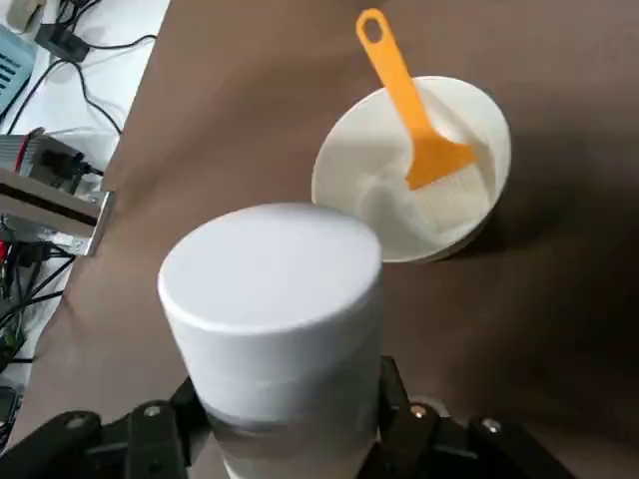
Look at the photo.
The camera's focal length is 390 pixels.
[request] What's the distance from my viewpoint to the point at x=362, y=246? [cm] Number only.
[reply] 9.7
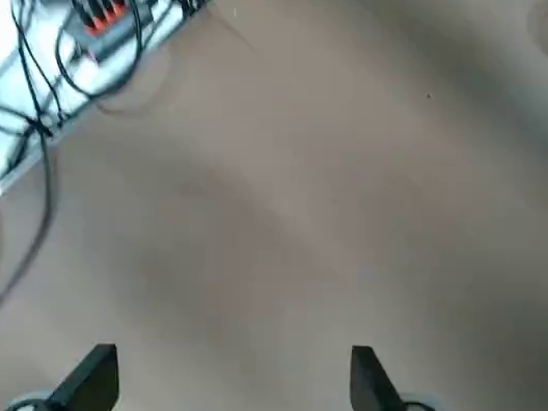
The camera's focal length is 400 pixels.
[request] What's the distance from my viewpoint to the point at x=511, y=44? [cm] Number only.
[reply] 57.1
